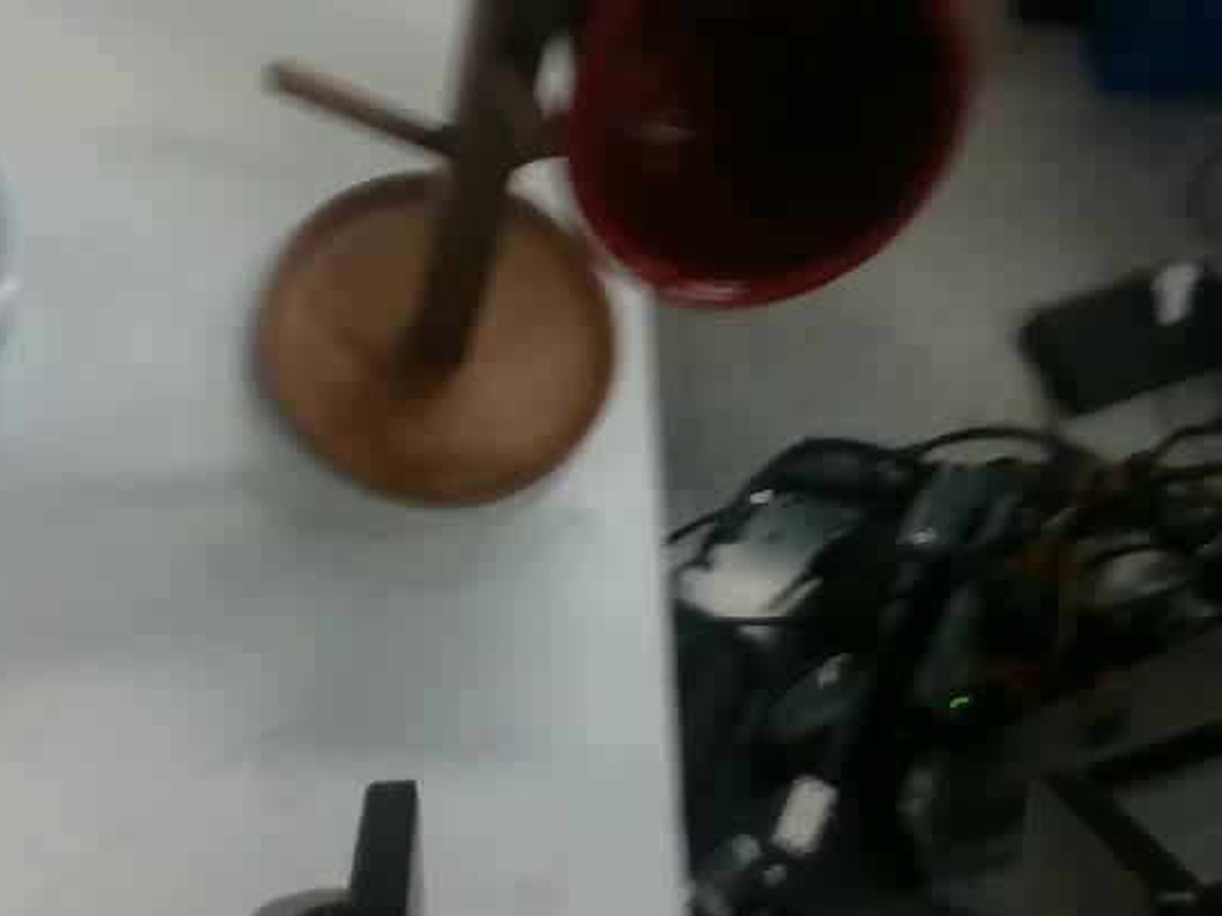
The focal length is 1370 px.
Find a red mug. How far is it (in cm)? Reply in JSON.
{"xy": [756, 141], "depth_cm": 38.6}
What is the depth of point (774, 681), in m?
1.00
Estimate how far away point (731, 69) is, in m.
0.38
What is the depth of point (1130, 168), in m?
1.42
